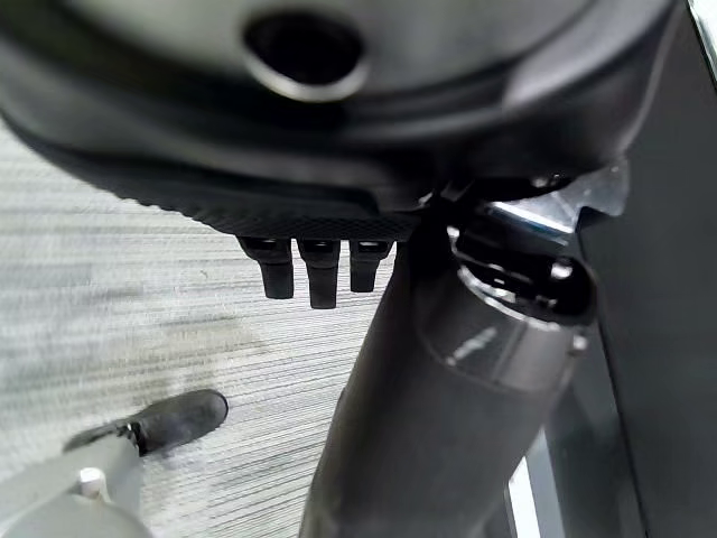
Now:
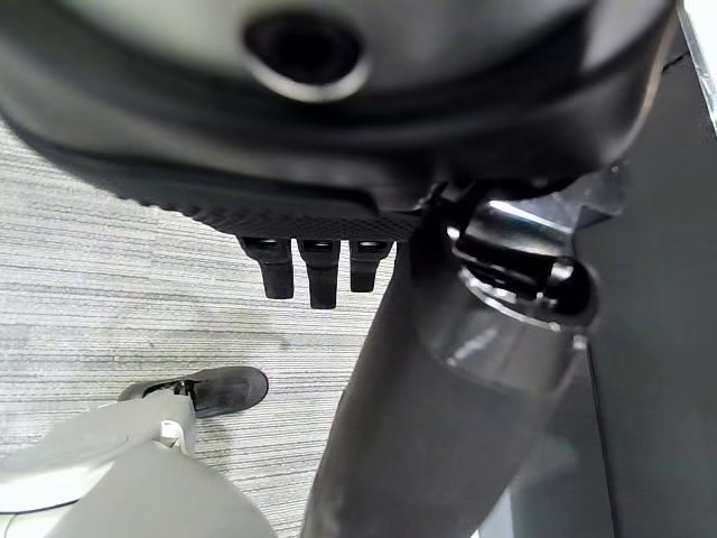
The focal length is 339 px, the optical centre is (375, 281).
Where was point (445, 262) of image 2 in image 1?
on the gripper
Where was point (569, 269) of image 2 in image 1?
on the gripper
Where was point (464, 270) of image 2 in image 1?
on the gripper
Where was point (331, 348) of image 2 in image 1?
hidden
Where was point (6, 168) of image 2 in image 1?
hidden
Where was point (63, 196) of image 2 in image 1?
hidden
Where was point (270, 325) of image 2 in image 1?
hidden
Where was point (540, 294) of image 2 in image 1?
on the gripper
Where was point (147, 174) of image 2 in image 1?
on the gripper
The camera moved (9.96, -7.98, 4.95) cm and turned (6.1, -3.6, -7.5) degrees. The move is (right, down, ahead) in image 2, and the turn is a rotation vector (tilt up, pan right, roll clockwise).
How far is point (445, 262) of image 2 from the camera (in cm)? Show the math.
Match in image 1: it moves with the camera, so can't triangulate
Estimated depth ~ 6.5 cm
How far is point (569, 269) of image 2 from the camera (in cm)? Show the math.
Match in image 1: it moves with the camera, so can't triangulate
Estimated depth ~ 6.3 cm
